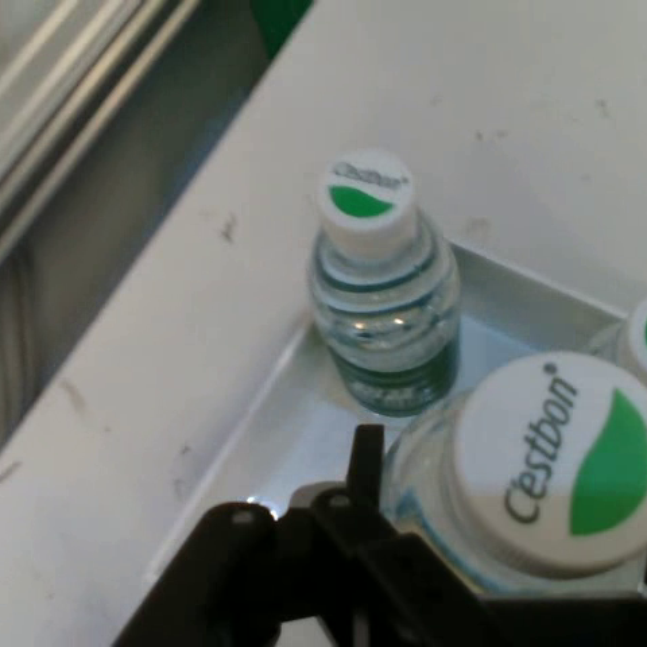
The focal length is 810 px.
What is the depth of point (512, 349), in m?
0.430
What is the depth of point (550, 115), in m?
0.483
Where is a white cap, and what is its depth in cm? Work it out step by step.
Position in the image: (564, 457)
Edges: (566, 352), (566, 577)
Size in the image = 577 - 352 = 225 px
Physical size ≈ 3.9 cm
Distance from the camera = focal length × physical size / size in the image = 810 × 3.9 / 225 = 14.0 cm
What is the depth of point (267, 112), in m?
0.516
